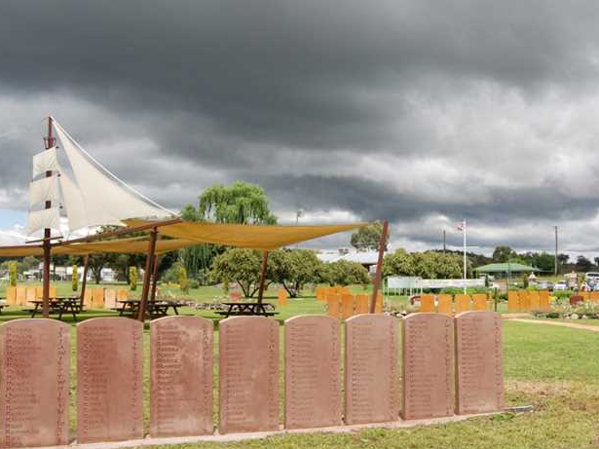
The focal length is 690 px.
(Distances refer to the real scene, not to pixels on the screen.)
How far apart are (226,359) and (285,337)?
60 centimetres

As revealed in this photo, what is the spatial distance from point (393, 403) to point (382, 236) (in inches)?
210

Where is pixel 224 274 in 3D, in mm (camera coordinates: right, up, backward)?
(-3964, -2642, -36618)

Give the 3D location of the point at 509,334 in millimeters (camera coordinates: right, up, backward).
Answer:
(5417, -2837, -17368)

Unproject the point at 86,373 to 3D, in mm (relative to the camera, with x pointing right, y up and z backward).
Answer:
(-1894, -1327, -6199)

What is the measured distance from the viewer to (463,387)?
291 inches

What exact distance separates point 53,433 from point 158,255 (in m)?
20.2

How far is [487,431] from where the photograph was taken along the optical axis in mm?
6607

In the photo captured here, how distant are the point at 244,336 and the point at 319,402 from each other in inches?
40.3

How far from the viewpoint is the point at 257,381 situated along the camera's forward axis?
6.55 metres

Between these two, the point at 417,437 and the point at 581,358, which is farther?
the point at 581,358

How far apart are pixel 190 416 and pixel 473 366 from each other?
3117 millimetres

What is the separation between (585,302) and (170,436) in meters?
24.6

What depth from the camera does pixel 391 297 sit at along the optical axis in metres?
38.0

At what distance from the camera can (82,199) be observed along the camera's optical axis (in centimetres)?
1703

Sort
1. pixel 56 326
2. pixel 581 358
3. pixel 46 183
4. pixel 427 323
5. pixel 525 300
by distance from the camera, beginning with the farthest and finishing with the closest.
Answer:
1. pixel 525 300
2. pixel 46 183
3. pixel 581 358
4. pixel 427 323
5. pixel 56 326

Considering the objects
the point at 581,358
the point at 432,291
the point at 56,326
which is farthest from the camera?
the point at 432,291

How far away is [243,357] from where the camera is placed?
651 cm

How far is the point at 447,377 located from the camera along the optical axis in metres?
7.33

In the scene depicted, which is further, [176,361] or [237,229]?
[237,229]

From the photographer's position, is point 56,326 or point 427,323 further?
point 427,323

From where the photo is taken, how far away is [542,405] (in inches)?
310

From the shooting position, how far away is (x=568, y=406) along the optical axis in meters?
7.80
